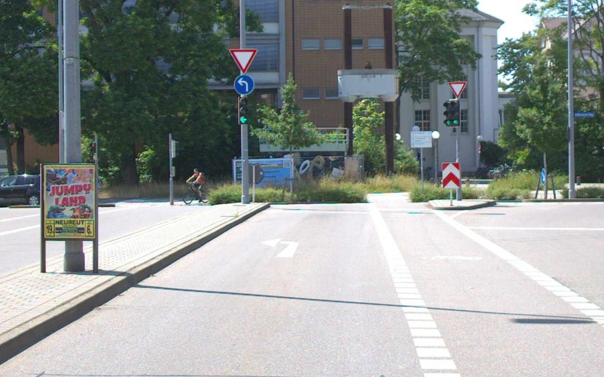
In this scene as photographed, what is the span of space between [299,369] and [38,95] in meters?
70.1

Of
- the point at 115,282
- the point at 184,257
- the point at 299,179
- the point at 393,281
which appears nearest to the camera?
the point at 115,282

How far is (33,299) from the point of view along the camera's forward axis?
14.6m

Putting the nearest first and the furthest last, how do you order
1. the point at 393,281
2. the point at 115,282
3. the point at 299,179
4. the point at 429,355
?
the point at 429,355 → the point at 115,282 → the point at 393,281 → the point at 299,179

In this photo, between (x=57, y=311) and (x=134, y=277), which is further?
(x=134, y=277)

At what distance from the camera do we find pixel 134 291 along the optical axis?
54.2 ft

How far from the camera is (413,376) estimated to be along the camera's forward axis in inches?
417

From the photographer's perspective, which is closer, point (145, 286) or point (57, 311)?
point (57, 311)

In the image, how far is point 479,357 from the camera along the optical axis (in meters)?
11.7

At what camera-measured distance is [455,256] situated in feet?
76.5

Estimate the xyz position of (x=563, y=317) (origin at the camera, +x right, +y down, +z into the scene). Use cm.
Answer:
(258, 126, 1475)

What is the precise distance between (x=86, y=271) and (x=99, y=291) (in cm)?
216

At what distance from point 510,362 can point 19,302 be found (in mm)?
5125

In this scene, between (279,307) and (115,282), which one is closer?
(279,307)

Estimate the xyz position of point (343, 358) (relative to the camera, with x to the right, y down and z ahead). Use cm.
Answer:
(32, 130, 1151)

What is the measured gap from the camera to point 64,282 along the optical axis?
16.3 meters

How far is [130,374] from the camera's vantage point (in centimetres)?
1051

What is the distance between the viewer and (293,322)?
13910 millimetres

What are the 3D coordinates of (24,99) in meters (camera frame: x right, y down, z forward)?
(-14.70, -4.67, 79.42)

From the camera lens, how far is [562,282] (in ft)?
62.1

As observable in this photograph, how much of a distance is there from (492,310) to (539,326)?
1.47 metres

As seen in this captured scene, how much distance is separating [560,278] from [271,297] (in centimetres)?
495

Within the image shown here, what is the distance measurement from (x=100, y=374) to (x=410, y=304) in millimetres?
5736
